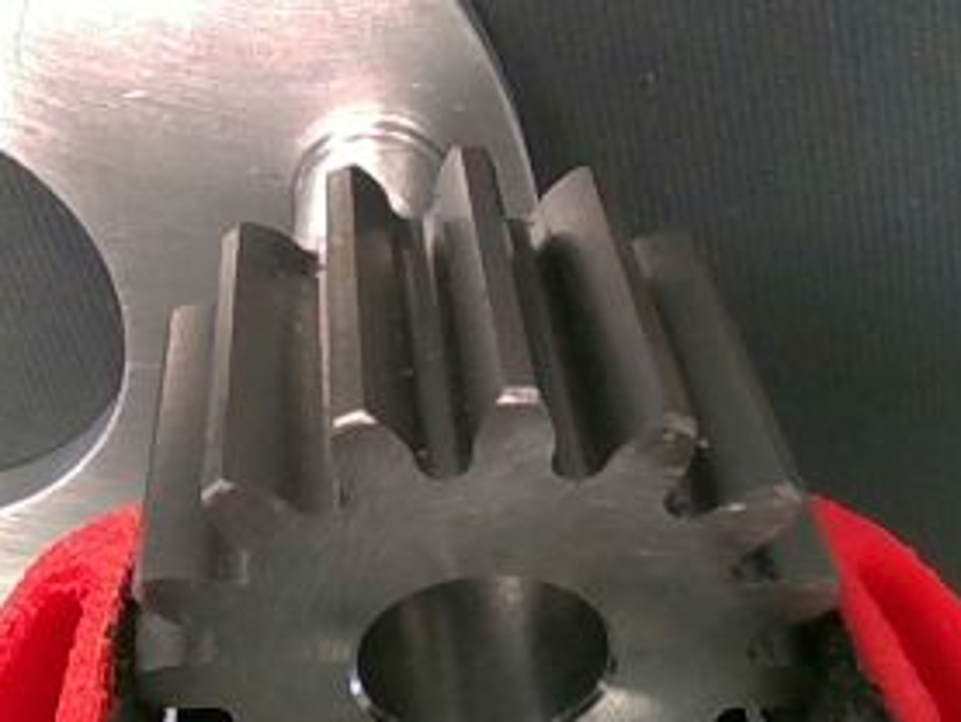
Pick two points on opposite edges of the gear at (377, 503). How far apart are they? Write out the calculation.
Actual size ≈ 3.8 cm
Edge pixels: (147, 503), (803, 503)
Size in pixels = 803 − 147 = 656 px
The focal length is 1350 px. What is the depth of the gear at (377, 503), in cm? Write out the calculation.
Distance = focal length × actual size ÷ size in pixels = 1350 × 3.8 ÷ 656 = 7.8 cm
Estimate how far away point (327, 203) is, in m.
0.091
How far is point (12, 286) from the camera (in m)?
0.147
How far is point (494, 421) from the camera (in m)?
0.072
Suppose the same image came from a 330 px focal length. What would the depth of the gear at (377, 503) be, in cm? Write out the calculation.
Distance = focal length × actual size ÷ size in pixels = 330 × 3.8 ÷ 656 = 1.9 cm
